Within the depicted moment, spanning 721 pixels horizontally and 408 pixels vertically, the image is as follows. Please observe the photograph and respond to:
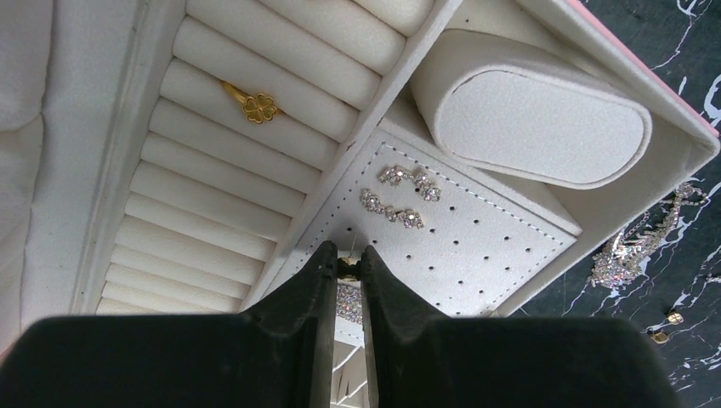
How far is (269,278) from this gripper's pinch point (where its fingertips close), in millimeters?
36

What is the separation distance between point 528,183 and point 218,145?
0.115 meters

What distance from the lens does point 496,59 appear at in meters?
0.099

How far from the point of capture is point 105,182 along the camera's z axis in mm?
119

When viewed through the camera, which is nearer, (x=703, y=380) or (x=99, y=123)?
(x=99, y=123)

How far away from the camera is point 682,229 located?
0.852 feet

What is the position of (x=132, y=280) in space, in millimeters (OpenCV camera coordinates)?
(-99, 33, 162)

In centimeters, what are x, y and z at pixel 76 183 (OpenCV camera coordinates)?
(-8.9, -0.8, 11.7)

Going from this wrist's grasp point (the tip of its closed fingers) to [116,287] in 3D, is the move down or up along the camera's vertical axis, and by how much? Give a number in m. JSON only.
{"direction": "down", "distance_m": 0.019}

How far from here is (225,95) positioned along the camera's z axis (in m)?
0.116

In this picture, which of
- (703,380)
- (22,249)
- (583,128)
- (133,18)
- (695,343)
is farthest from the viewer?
(703,380)

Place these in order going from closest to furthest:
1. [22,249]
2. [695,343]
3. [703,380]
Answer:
[22,249] < [695,343] < [703,380]

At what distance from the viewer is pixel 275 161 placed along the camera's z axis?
132 mm

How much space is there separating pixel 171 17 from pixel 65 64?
3.0 cm

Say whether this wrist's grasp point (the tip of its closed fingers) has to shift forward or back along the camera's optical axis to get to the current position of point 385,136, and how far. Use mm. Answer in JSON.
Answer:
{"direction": "back", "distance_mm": 29}

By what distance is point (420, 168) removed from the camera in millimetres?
127

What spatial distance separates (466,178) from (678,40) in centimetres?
14.9

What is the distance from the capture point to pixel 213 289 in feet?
0.547

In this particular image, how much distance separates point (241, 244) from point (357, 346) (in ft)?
0.270

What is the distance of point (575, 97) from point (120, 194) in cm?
15.1

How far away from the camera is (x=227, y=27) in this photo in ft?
0.344

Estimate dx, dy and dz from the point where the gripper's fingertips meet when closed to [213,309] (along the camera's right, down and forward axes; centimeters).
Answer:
(-6.5, 3.1, 2.6)

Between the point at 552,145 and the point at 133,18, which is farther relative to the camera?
the point at 552,145

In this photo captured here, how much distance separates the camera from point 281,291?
3.69 inches

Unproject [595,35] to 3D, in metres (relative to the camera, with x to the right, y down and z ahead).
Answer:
(0.062, -0.044, 0.094)

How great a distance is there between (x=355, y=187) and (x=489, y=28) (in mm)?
74

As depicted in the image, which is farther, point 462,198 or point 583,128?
point 462,198
